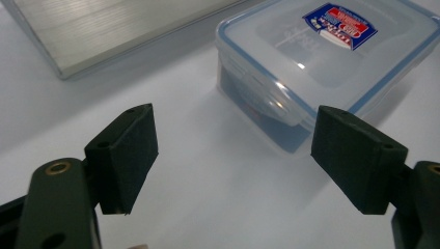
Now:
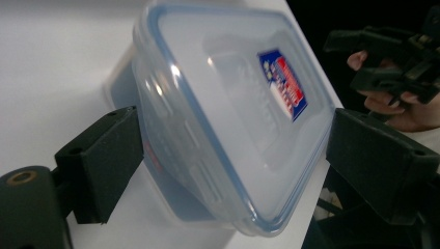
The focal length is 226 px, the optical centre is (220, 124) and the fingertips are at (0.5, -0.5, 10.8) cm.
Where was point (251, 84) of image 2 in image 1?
[299, 38]
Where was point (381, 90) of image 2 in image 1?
out of view
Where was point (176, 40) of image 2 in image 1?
[237, 36]
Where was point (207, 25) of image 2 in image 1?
[256, 19]
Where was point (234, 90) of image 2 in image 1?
[283, 47]
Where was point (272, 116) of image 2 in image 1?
[325, 53]
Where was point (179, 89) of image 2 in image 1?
[243, 59]
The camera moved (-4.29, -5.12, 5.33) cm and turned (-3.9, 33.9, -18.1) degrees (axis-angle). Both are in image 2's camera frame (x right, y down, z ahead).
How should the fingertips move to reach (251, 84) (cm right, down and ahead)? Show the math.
Same point in image 1: (299, 38)
Lens distortion: small
With the camera's turn undone = (299, 38) rotated by (3.9, -33.9, 18.1) degrees = (188, 32)
Shift in x = 188 - 251 = -63 px
Pixels from centre = 188 - 220 = -32 px
Depth = (focal length * move right - pixels from centre * move ahead) / shift = (226 * (-4.29) - (-32) * 5.33) / (-63) = (-969.54 - (-170.56)) / (-63) = -798.98 / (-63) = 12.7 cm
Right of the camera = (x - centre x) * depth / focal length = (251 - 220) * 12.7 / 226 = 1.7 cm
Down from the camera = (y - centre y) * depth / focal length = (84 - 124) * 12.7 / 226 = -2.2 cm
From the fingertips = (right, down, depth) - fingertips = (1.7, -2.2, 12.7) - (0.5, -0.5, 10.8) = (1.2, -1.7, 1.9) cm
Is that point where the fingertips would close? no
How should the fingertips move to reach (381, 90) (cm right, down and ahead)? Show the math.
Same point in image 1: out of view, so can't triangulate
Estimated depth ~ 22.2 cm
Right of the camera ~ 16.0 cm
Down from the camera ~ -3.4 cm
From the fingertips = (right, down, depth) - fingertips = (16.0, -3.4, 22.2) - (0.5, -0.5, 10.8) = (15.5, -2.9, 11.4) cm
Is that point where the fingertips would close? no
